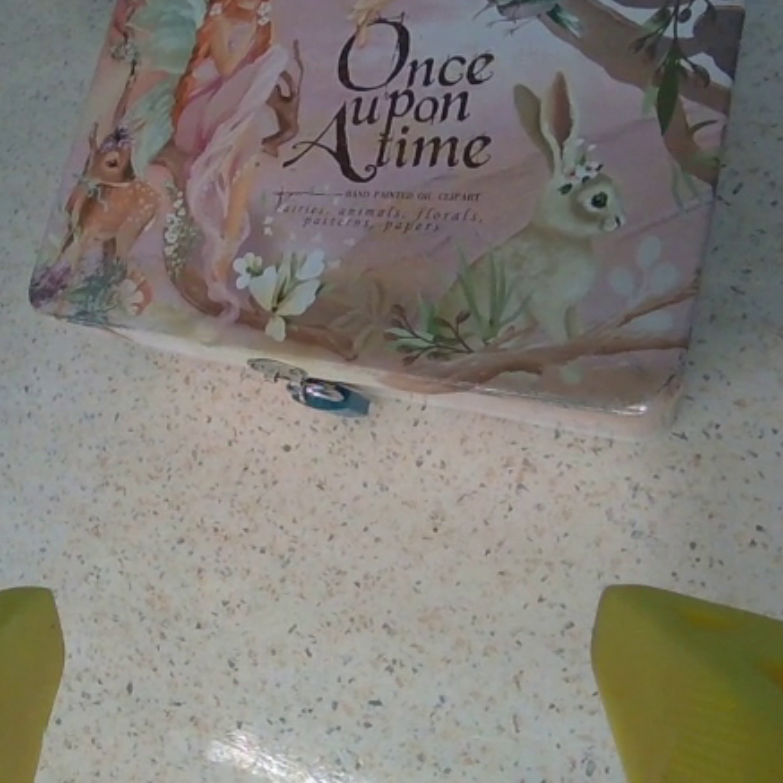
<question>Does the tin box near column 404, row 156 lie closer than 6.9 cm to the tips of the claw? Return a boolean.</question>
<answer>False</answer>
